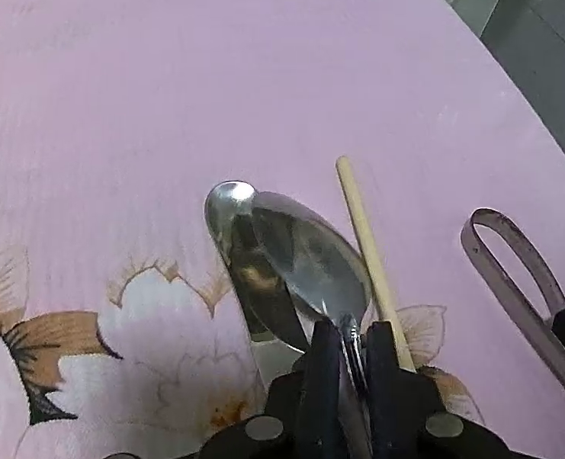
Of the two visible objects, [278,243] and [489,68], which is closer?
[278,243]

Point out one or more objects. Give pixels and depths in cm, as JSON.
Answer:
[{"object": "spoon", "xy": [316, 263], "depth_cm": 14.2}, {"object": "pink flowered cloth", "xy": [128, 81], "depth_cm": 18.1}, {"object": "knife", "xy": [254, 286], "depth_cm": 13.8}, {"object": "wooden chopstick", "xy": [373, 263], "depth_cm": 15.2}]

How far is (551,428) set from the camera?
123mm

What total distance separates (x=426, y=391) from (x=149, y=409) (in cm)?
7.2

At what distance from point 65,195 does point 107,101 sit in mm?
47

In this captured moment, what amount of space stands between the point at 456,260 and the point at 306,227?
55 millimetres

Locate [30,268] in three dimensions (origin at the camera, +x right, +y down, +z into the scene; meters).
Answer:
(-0.079, 0.012, 0.131)

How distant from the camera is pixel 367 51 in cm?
21.9

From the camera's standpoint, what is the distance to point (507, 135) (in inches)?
8.01

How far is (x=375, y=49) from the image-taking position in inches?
8.75

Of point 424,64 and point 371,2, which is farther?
point 371,2

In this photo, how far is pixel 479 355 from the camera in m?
0.137

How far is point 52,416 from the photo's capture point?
0.108 meters

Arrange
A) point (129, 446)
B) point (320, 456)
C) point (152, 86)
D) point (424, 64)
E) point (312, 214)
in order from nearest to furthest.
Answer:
point (320, 456) < point (129, 446) < point (312, 214) < point (152, 86) < point (424, 64)

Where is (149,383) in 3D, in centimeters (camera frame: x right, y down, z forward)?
(-3.7, 4.1, 11.9)

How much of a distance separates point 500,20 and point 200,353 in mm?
842

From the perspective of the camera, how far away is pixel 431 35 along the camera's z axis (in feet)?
0.793

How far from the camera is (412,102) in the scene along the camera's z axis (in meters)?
0.203
